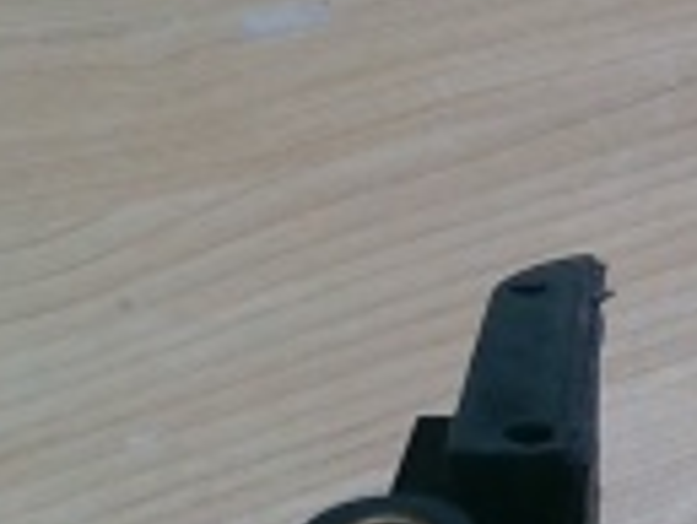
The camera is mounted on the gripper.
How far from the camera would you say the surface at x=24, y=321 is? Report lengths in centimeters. 20.7 cm
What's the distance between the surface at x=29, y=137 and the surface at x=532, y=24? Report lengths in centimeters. 10.7 cm
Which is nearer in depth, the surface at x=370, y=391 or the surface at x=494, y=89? the surface at x=370, y=391
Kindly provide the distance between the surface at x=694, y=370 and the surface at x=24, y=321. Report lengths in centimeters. 11.0 cm
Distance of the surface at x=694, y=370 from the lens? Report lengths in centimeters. 18.1 cm
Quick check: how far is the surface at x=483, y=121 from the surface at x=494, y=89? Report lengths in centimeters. 1.2 cm
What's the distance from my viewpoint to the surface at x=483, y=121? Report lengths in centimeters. 23.8 cm
